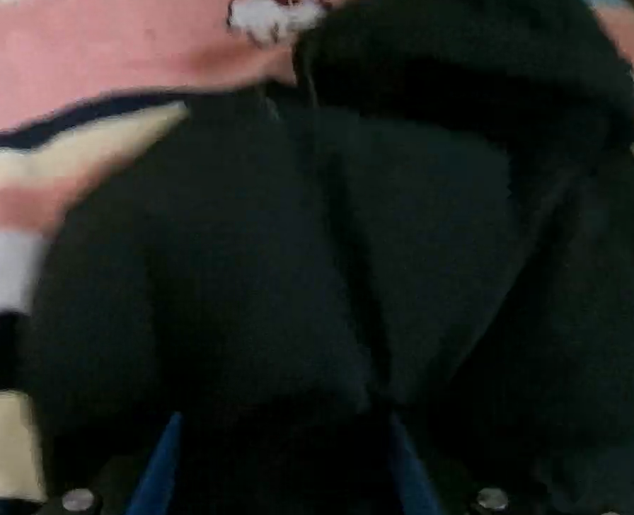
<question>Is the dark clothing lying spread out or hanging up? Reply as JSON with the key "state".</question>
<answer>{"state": "lying spread out"}</answer>
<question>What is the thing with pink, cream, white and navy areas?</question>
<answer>It is a patterned piece of fabric, like a blanket or bedsheet.</answer>
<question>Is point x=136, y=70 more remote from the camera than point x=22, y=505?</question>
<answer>yes</answer>
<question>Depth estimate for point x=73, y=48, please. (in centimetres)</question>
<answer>Depth: 34.3 centimetres.</answer>
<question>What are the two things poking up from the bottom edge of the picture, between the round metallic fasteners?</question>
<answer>They are two blue pointed tips, which look like the fingers of the gripper.</answer>
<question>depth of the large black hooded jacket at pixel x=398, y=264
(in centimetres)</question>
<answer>12.0 centimetres or so.</answer>
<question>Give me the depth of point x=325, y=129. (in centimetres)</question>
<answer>About 14.3 centimetres from the camera.</answer>
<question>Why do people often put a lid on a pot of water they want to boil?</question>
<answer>A lid keeps the heat in, so the water boils sooner.</answer>
